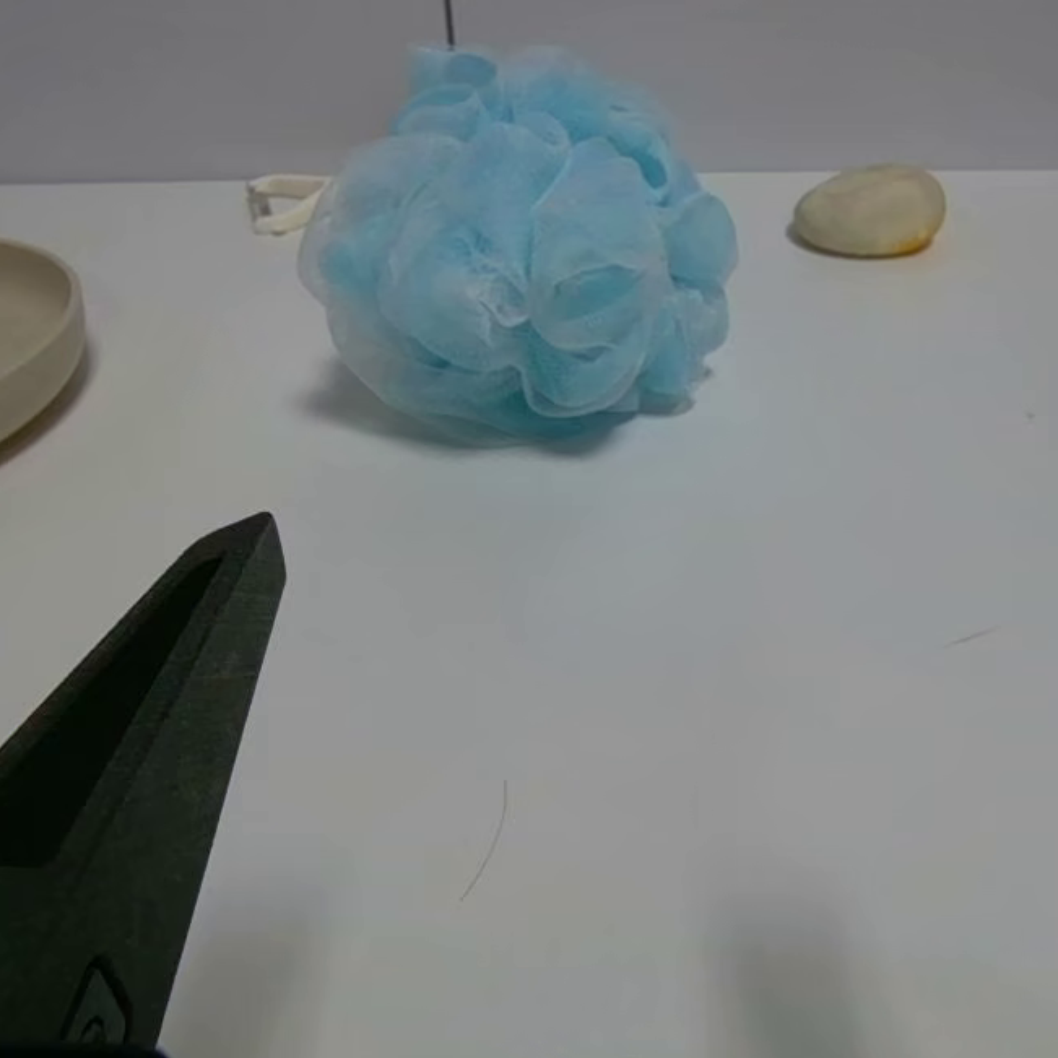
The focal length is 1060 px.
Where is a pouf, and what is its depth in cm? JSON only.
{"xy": [525, 244], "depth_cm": 31.5}
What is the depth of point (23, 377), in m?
0.362
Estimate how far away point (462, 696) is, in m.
0.274
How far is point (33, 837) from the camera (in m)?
0.085
